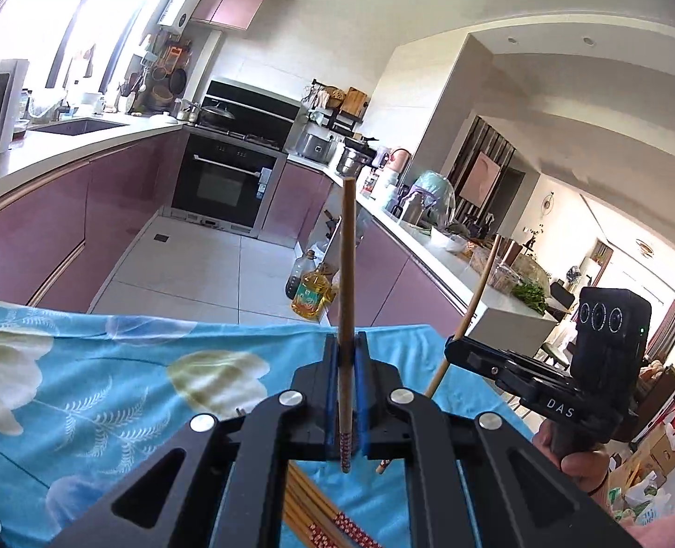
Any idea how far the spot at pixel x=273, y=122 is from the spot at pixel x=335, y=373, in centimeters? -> Around 273 cm, point to point.
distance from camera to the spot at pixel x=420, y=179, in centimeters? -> About 170 cm.
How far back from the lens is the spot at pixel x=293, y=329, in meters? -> Approximately 0.45 m.
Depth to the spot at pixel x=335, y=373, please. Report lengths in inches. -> Close to 4 in.
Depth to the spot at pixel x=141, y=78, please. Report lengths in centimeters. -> It's about 142 cm away.
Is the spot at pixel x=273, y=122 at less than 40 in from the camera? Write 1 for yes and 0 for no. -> 0
